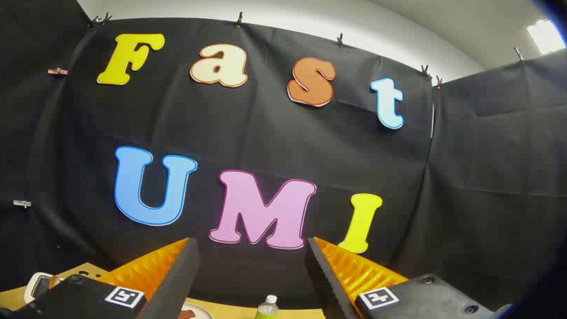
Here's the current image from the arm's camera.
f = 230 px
### The spot at pixel (346,12) or the spot at pixel (342,98), farther from camera?
spot at pixel (346,12)

### Estimate the distance from the camera to the spot at pixel (308,193). Answer in cm.
80.1

### I want to know how far the spot at pixel (252,215) is from the camera. Answer in cm.
75.7

### Roughly how far is the spot at pixel (342,98) from the spot at pixel (102,123) in the actual scene in cm?
101.6

### What is the depth value of the spot at pixel (342,155) in cm?
85.3

### Estimate depth: the spot at pixel (102,123). Answer in cm.
71.3

### What distance separates the spot at pixel (102,138) from the camera in cm?
70.7

